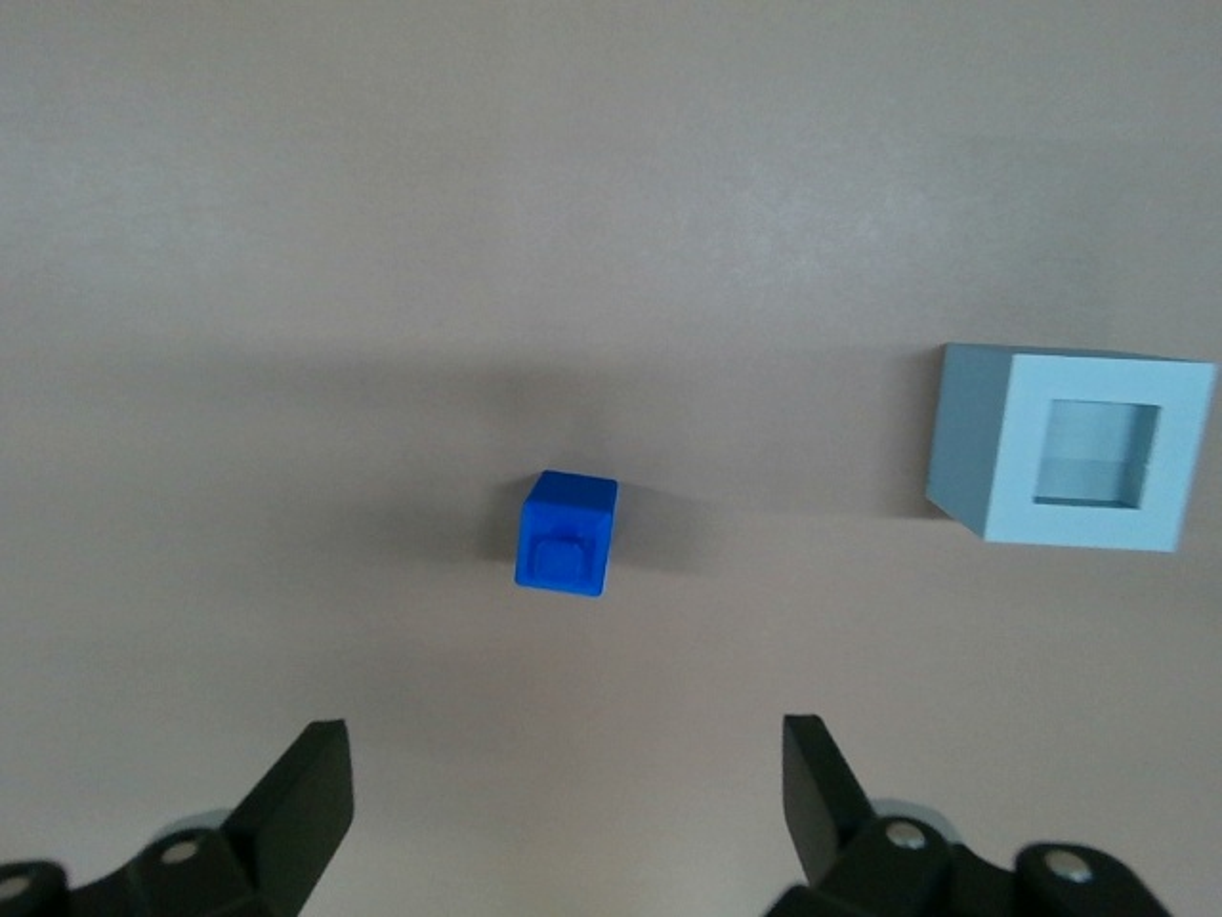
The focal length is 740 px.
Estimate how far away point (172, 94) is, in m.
0.392
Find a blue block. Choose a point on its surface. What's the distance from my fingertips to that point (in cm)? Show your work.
Where the fingertips would meet: at (573, 712), depth ≈ 15.5 cm
Blue block: at (1062, 447), depth ≈ 34.8 cm
Forward = object depth − fingertip depth = 34.8 − 15.5 = 19.3 cm
Right of the fingertips ≈ 22.1 cm
Down from the fingertips ≈ -5.9 cm
Straight-line distance = √(forward² + right² + down²) = √(19.3² + 22.1² + (-5.9)²) = 29.9 cm
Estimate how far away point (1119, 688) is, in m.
0.445
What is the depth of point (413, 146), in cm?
39.4
